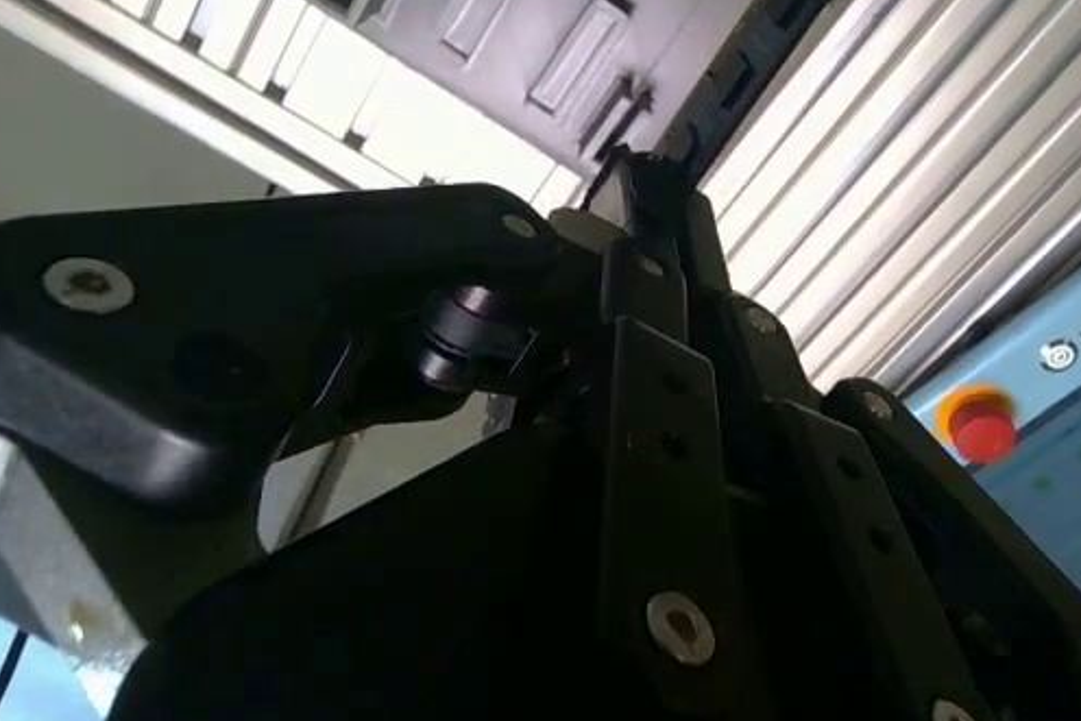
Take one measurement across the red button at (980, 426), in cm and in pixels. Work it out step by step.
Real size ≈ 3.1 cm
Edges: (972, 401), (993, 463)
Size in pixels = √((993 - 972)² + (463 - 401)²) = 65 px
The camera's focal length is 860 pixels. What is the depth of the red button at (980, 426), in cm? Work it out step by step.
Depth = focal length × real size / size in pixels = 860 × 3.1 / 65 = 41.0 cm
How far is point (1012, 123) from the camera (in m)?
0.383
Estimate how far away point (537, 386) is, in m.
0.111
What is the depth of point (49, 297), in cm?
6.8
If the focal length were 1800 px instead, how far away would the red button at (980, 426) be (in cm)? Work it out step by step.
Depth = focal length × real size / size in pixels = 1800 × 3.1 / 65 = 85.8 cm
